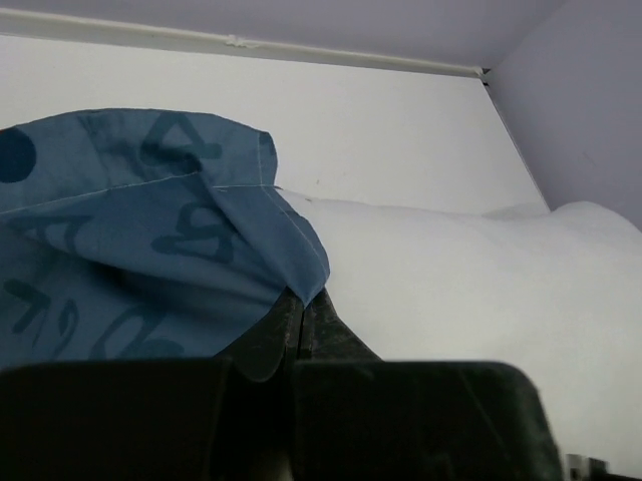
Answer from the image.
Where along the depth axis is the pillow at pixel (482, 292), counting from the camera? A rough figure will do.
about 32 centimeters

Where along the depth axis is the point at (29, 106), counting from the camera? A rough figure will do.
about 36 centimeters

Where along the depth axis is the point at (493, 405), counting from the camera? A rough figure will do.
about 3 centimeters

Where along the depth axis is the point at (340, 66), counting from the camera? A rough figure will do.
about 59 centimeters

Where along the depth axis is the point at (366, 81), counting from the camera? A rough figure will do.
about 61 centimeters

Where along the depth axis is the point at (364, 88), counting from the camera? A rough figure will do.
about 60 centimeters

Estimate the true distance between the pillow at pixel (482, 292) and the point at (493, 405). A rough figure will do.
about 31 centimeters

